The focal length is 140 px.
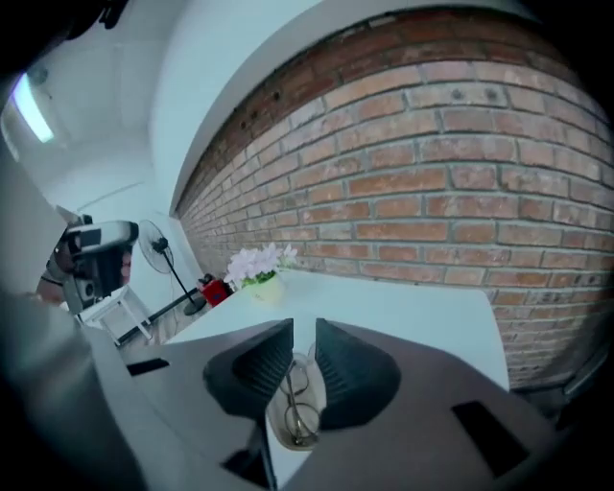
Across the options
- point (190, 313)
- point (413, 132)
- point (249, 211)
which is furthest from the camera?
point (190, 313)

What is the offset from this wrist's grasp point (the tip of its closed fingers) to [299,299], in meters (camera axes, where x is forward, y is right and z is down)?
(0.326, -0.016, 0.111)

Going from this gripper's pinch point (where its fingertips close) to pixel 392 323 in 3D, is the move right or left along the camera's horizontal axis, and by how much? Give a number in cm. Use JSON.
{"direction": "right", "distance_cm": 19.6}

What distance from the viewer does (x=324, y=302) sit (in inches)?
15.54

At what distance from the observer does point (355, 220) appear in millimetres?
379

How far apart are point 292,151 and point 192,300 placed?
2.534 m

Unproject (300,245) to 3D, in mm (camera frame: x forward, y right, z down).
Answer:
(536, -24, -3)

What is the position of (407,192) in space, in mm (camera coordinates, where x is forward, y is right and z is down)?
(278, 226, -123)

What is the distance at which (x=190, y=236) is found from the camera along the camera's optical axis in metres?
1.708

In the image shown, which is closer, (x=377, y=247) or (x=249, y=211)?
(x=377, y=247)

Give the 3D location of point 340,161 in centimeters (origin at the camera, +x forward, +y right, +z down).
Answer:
(33.5, 8.4, -21.8)

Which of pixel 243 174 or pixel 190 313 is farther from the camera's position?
pixel 190 313

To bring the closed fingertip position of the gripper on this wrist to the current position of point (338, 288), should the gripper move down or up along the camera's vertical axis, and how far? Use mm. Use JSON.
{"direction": "down", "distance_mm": 76}

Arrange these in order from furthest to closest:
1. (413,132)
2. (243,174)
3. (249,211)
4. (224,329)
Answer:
1. (249,211)
2. (243,174)
3. (224,329)
4. (413,132)

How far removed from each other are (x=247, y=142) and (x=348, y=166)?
418 mm

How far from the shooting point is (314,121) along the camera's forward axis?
1.044ft

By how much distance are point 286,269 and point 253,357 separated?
1.881ft

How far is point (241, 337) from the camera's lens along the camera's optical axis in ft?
0.249

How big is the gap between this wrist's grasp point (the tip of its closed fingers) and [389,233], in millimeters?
331

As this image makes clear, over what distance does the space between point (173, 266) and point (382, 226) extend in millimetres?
2890

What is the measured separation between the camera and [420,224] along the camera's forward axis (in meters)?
0.287

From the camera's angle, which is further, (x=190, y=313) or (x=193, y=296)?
(x=193, y=296)

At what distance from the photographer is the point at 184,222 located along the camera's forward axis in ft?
5.365

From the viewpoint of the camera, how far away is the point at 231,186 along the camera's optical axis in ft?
2.122

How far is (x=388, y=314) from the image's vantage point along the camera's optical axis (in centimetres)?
30.0

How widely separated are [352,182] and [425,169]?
17.2 cm

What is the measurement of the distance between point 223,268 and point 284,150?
121.4 centimetres
